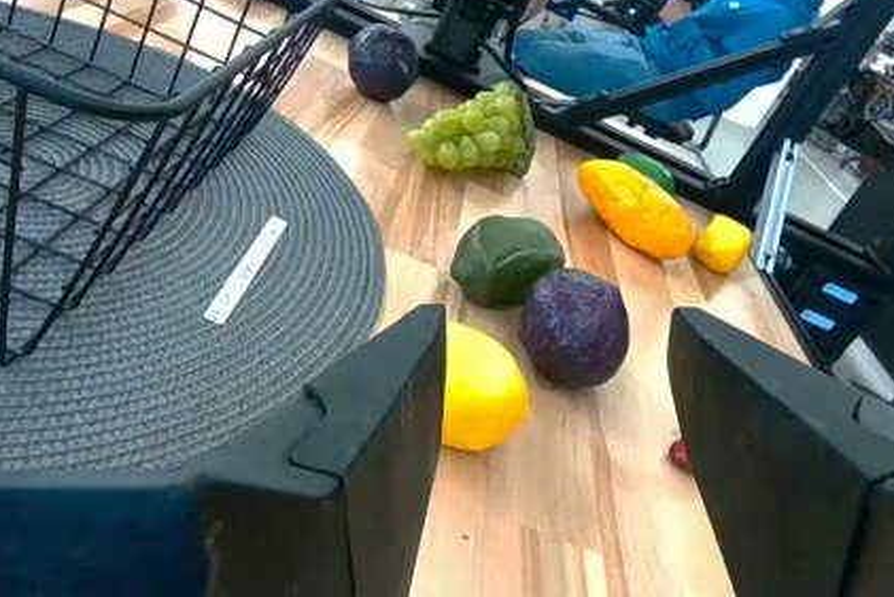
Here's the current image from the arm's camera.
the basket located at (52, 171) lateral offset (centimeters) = left: 23.2
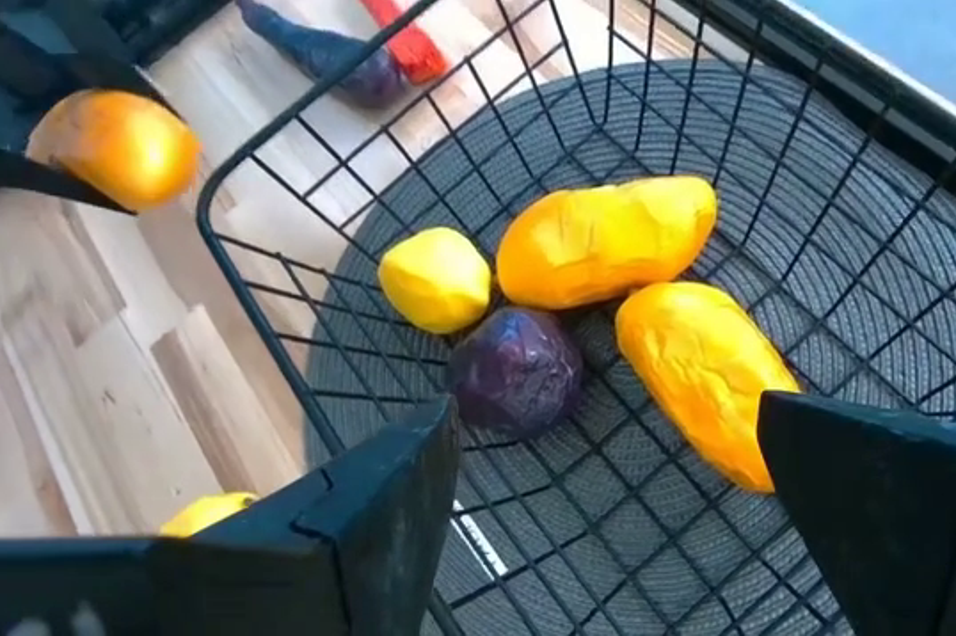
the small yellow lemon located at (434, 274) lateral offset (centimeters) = left: 7.5
